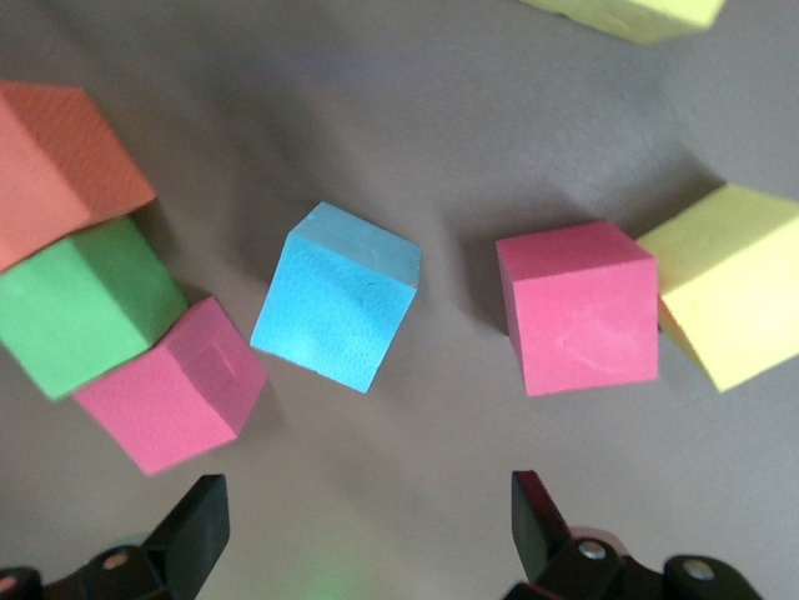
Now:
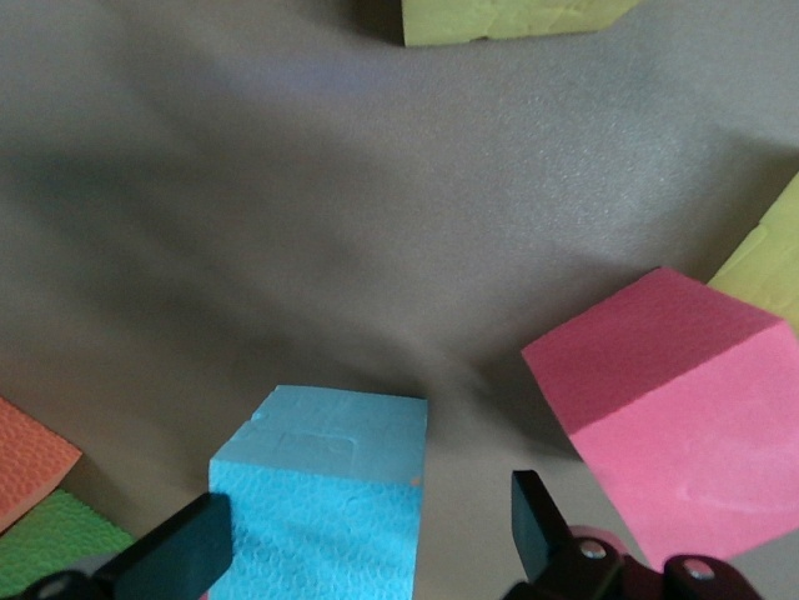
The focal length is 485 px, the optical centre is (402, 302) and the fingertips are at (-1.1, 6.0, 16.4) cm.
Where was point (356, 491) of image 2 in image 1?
[375, 280]
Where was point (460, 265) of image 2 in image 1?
[480, 166]
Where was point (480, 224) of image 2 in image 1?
[506, 143]
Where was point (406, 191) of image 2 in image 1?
[468, 100]
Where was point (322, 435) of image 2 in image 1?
[354, 243]
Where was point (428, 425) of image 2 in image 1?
[420, 264]
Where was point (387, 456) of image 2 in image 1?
[396, 268]
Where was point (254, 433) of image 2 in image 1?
[311, 226]
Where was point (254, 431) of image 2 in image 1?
[311, 226]
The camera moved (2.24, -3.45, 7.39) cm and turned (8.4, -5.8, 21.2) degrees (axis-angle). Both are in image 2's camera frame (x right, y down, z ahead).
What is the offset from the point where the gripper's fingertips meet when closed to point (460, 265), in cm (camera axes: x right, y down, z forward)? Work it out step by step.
Same point in image 1: (480, 166)
Lens distortion: small
Corrected for the turn = (480, 166) rotated by (-8.4, 5.8, -21.2) degrees = (486, 210)
Disparity in y = 210 − 265 = -55 px
Pixels from centre = 210 − 302 = -92 px
Depth = (focal length × move down − pixels from centre × move ahead) / disparity = (485 × (-3.45) − (-92) × 7.39) / (-55) = (-1673.25 − (-679.88)) / (-55) = -993.37 / (-55) = 18.1 cm
Right of the camera = (x − centre x) × depth / focal length = (460 − 402) × 18.1 / 485 = 2.2 cm
Down from the camera = (y − centre y) × depth / focal length = (265 − 302) × 18.1 / 485 = -1.4 cm
From the fingertips = (right, down, depth) − fingertips = (2.2, -1.4, 18.1) − (-1.1, 6.0, 16.4) = (3.3, -7.4, 1.7) cm
Would the fingertips close on that exact spot? no
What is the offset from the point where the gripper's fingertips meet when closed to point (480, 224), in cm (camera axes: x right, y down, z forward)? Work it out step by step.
Same point in image 1: (506, 143)
Lens distortion: small
Corrected for the turn = (506, 143) rotated by (-8.4, 5.8, -21.2) degrees = (501, 180)
Disparity in y = 180 − 224 = -44 px
Pixels from centre = 180 − 302 = -122 px
Depth = (focal length × move down − pixels from centre × move ahead) / disparity = (485 × (-3.45) − (-122) × 7.39) / (-44) = (-1673.25 − (-901.58)) / (-44) = -771.67 / (-44) = 17.5 cm
Right of the camera = (x − centre x) × depth / focal length = (480 − 402) × 17.5 / 485 = 2.8 cm
Down from the camera = (y − centre y) × depth / focal length = (224 − 302) × 17.5 / 485 = -2.8 cm
From the fingertips = (right, down, depth) − fingertips = (2.8, -2.8, 17.5) − (-1.1, 6.0, 16.4) = (3.9, -8.8, 1.1) cm
Would the fingertips close on that exact spot? no
